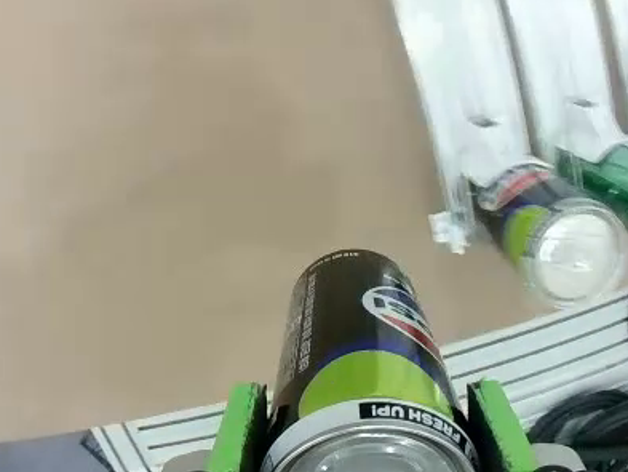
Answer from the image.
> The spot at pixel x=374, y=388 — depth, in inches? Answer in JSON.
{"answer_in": 5}
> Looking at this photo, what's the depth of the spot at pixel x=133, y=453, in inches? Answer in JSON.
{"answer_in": 25}
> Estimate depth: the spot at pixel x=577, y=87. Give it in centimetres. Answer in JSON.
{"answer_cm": 37}
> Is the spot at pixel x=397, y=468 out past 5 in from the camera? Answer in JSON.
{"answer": false}
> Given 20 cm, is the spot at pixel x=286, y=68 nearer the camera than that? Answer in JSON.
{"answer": false}
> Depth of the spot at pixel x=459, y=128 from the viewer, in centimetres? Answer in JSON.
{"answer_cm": 38}
